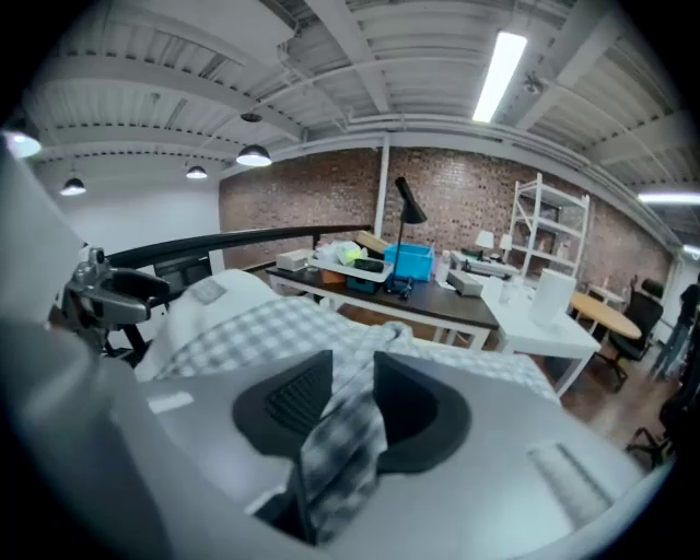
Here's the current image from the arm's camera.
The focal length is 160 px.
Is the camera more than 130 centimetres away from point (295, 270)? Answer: no
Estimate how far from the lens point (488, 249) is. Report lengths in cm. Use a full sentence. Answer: Looking through the camera, point (488, 249) is about 215.3 centimetres away.
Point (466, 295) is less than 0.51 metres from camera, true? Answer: no
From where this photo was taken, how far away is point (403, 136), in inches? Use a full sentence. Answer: In camera coordinates, point (403, 136) has a depth of 85.6 inches.
